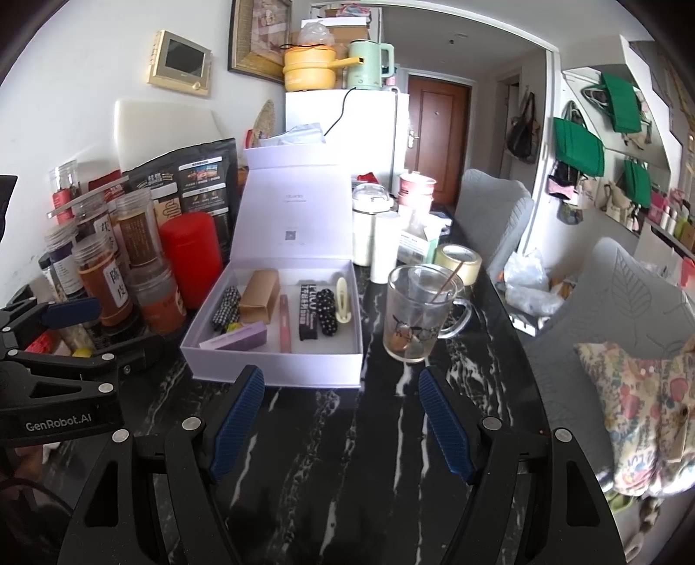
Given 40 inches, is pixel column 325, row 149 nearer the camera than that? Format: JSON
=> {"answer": true}
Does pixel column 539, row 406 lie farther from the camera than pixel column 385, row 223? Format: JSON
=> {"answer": false}
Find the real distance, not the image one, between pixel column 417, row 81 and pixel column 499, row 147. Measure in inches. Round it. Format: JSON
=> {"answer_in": 60}
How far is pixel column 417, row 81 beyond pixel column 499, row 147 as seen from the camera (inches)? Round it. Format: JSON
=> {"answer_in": 15}
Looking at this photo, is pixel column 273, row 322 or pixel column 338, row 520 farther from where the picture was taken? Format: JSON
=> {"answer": "pixel column 273, row 322"}
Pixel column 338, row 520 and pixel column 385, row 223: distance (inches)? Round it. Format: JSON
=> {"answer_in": 17}
